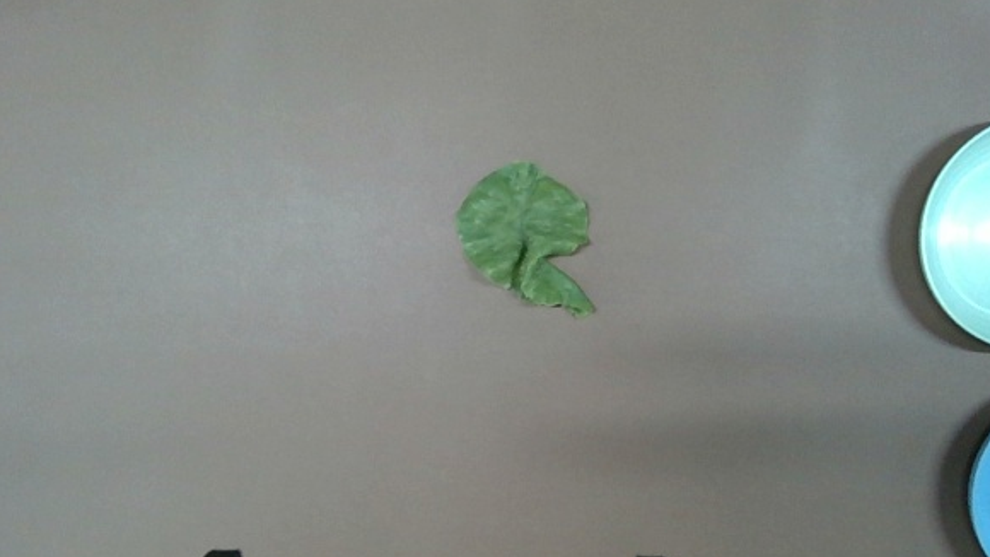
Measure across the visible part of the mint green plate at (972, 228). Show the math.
Real span ≈ 16.3 cm
Edge pixels: (971, 139), (971, 334)
Span in the image = 334 - 139 = 195 px
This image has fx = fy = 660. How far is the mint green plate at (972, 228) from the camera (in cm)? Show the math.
Distance = focal length * real span / span in the image = 660 * 16.3 / 195 = 55.2 cm
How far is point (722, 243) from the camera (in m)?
0.579
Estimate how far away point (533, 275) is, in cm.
58.1
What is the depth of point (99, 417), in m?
0.612
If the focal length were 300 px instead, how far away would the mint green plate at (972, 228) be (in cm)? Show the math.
Distance = focal length * real span / span in the image = 300 * 16.3 / 195 = 25.1 cm
